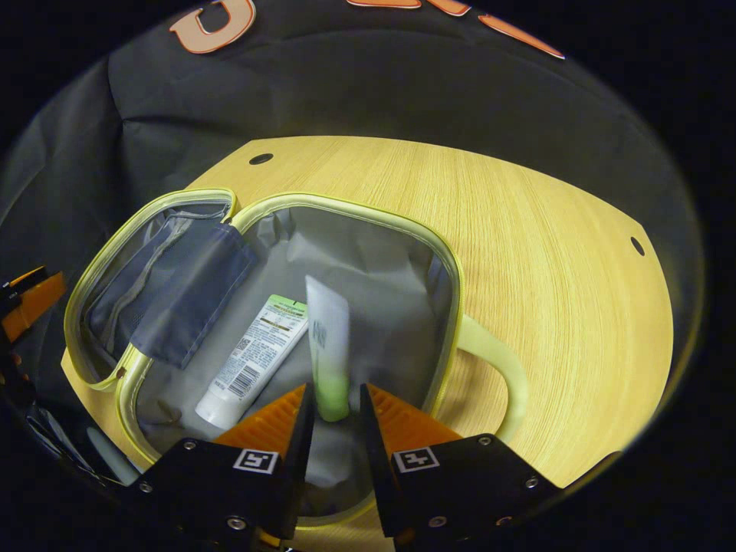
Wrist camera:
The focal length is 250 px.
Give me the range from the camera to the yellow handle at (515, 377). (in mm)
about 144 mm

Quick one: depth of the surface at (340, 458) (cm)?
about 14 cm

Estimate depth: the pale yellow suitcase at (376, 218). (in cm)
about 23 cm

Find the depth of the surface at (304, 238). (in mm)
about 272 mm

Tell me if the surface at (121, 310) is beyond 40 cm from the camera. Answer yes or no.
no

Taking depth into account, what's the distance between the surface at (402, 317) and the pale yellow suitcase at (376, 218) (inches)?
about 4 in

